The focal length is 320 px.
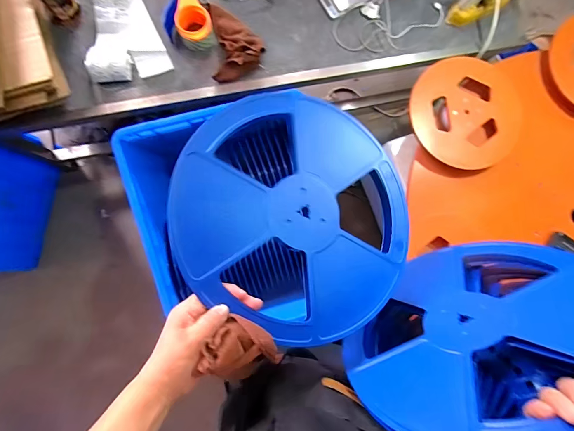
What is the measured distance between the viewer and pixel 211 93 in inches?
32.56

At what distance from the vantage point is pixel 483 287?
497 mm

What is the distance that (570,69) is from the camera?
832 millimetres

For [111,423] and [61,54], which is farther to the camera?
[61,54]

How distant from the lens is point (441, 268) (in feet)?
1.659

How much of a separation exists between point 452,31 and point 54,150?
4.184 ft

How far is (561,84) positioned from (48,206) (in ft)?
5.394

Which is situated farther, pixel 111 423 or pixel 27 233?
pixel 27 233

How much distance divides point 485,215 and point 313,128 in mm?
575

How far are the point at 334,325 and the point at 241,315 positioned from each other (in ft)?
0.430

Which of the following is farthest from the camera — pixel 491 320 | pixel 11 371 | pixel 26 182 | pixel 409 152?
pixel 11 371

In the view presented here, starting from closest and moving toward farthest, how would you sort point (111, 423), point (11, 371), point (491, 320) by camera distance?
point (111, 423)
point (491, 320)
point (11, 371)

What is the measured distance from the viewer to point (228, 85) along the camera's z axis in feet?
2.715

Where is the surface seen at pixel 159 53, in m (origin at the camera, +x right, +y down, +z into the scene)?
(-0.327, -0.414, 0.821)

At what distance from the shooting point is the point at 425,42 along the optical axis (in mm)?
846

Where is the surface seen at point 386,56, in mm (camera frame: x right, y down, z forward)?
(263, -418, 844)

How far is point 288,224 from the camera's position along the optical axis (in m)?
0.404

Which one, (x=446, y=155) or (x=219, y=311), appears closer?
(x=219, y=311)

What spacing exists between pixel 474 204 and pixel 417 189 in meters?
0.142

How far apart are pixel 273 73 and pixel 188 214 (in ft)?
2.006

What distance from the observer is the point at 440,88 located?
0.767m

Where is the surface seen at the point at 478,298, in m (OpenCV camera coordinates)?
(0.256, 0.111, 0.428)

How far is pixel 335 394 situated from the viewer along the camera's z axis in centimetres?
38.1
